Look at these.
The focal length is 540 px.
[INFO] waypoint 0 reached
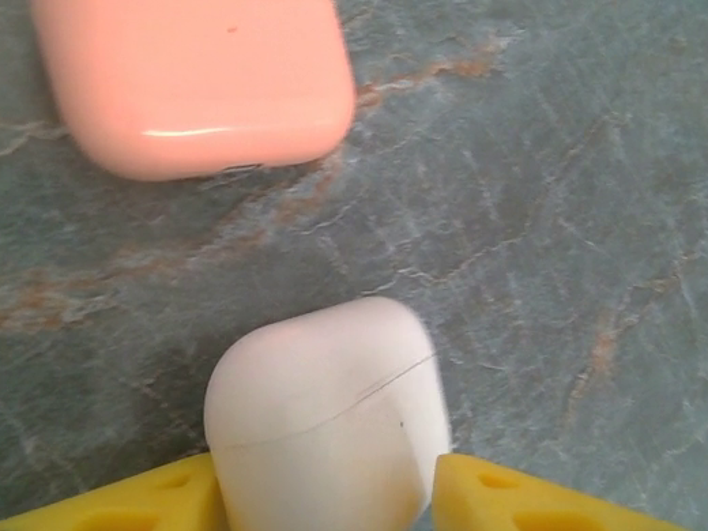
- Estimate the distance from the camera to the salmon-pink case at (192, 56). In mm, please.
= 94
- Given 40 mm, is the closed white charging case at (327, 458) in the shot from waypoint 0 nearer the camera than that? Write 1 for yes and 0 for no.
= 0
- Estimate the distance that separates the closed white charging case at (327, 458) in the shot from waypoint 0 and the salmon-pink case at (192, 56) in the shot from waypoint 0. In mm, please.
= 71
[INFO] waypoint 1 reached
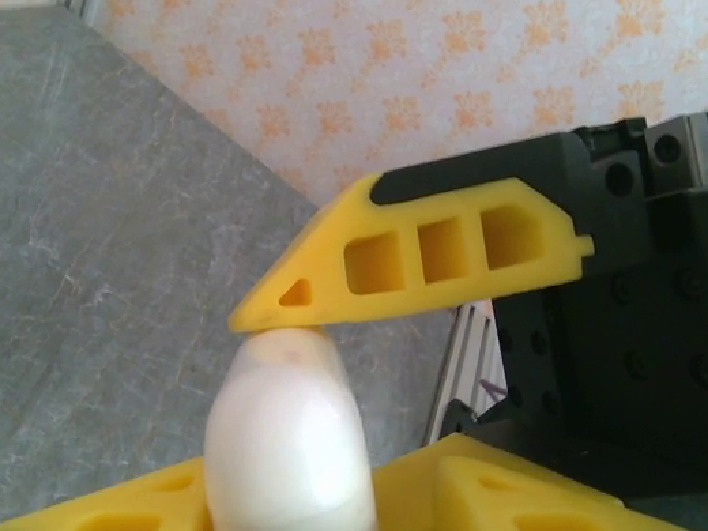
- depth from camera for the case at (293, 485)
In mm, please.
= 61
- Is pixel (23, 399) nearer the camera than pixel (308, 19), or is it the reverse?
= pixel (23, 399)
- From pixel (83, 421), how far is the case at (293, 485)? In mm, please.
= 377
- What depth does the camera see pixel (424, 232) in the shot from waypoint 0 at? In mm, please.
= 143
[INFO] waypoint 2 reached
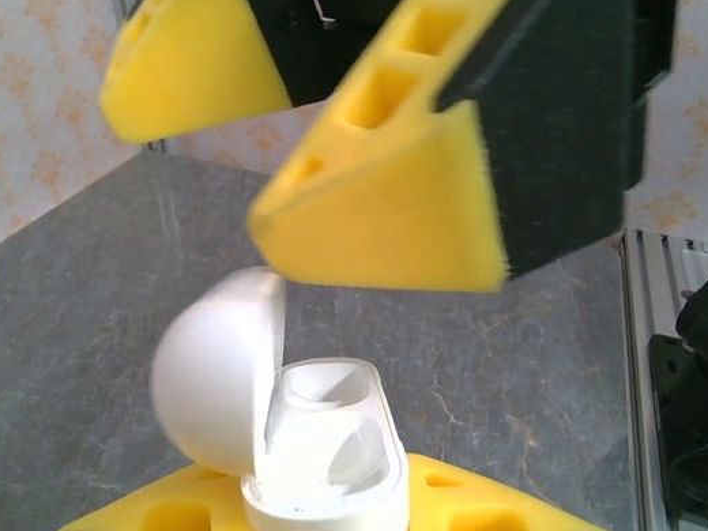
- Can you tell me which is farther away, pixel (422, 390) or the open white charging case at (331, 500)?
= pixel (422, 390)
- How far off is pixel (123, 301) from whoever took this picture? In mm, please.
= 551
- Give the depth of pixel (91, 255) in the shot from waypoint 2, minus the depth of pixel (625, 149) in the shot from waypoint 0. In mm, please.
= 407
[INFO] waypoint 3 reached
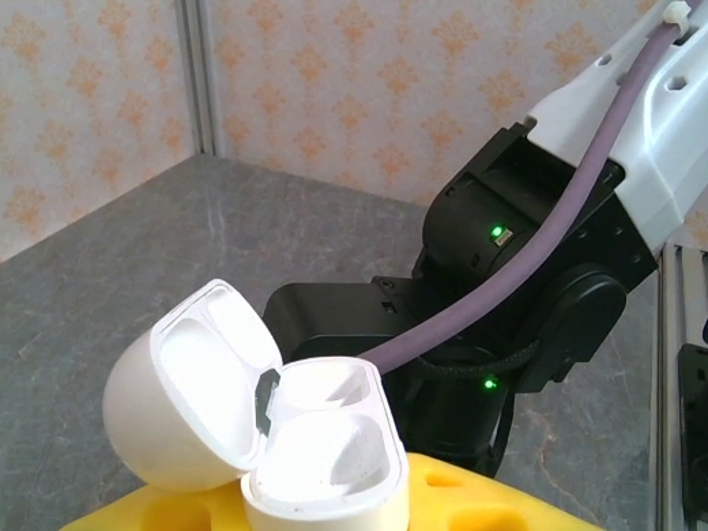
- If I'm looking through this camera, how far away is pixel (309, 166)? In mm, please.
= 889
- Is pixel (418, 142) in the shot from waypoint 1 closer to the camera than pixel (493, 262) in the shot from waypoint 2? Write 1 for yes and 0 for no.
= 0
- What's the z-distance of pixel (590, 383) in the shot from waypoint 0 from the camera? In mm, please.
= 171
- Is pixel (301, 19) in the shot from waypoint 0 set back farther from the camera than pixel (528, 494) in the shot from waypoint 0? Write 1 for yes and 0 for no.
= 1
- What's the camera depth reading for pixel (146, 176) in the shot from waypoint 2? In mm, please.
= 774
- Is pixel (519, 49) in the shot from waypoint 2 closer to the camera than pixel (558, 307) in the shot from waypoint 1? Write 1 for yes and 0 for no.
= 1
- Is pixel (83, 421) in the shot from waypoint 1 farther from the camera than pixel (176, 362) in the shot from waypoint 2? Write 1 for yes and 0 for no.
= 1
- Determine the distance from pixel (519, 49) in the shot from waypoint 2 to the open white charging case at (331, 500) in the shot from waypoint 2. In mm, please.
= 59
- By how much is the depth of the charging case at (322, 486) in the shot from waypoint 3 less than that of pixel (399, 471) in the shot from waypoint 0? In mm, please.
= 22
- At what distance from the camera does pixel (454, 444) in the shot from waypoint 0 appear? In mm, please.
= 136
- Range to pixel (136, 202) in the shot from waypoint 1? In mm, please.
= 557
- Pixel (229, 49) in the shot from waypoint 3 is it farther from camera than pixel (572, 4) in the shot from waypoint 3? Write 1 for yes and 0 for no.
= 1
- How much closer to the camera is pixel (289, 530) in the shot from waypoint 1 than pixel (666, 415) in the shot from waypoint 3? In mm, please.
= 414
